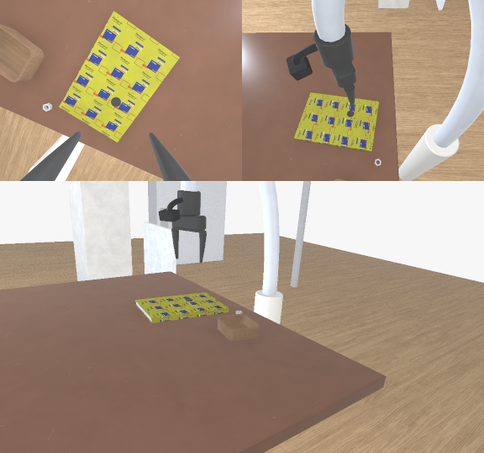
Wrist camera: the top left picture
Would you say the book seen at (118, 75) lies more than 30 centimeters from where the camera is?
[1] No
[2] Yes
[1] No
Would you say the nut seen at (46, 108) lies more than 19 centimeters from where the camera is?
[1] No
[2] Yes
[2] Yes
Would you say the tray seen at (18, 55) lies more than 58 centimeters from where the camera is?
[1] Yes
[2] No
[2] No
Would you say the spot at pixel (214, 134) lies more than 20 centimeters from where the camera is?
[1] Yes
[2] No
[1] Yes
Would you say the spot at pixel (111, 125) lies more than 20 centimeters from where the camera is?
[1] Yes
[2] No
[1] Yes
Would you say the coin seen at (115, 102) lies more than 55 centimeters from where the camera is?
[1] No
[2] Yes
[1] No
